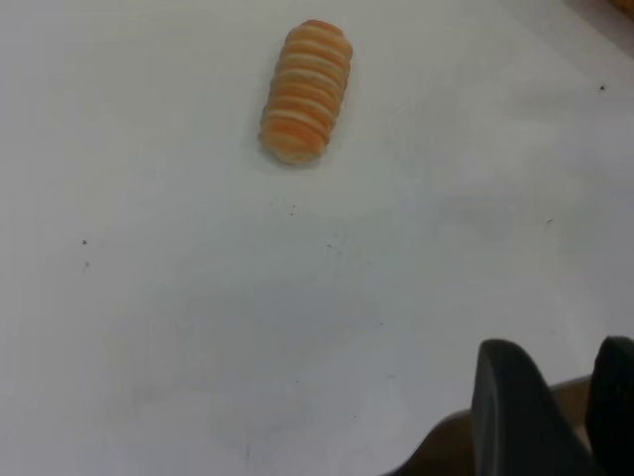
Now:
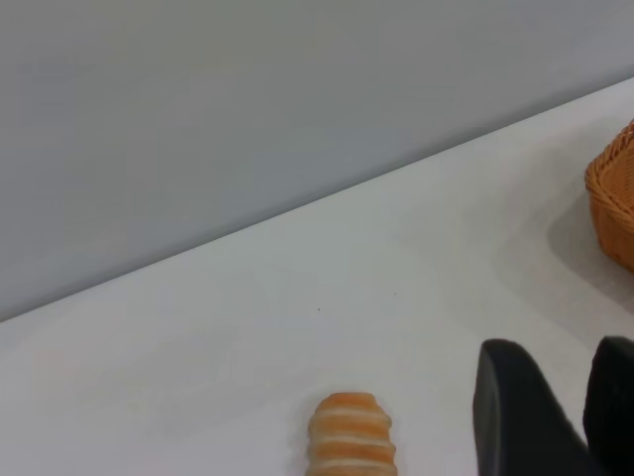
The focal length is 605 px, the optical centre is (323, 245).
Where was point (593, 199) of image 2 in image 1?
out of view
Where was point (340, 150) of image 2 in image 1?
out of view
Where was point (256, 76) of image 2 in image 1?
out of view
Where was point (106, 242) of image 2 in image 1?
out of view
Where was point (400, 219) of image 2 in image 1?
out of view
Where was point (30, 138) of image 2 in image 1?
out of view
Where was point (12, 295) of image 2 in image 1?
out of view
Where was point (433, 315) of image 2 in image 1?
out of view
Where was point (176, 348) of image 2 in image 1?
out of view
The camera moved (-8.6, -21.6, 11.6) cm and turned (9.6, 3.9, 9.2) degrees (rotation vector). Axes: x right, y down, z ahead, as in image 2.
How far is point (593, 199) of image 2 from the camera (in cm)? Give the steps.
Match in image 1: out of view, so can't triangulate
Depth ≈ 52.1 cm
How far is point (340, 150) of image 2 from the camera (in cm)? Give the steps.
Match in image 1: out of view, so can't triangulate
Depth ≈ 62.4 cm
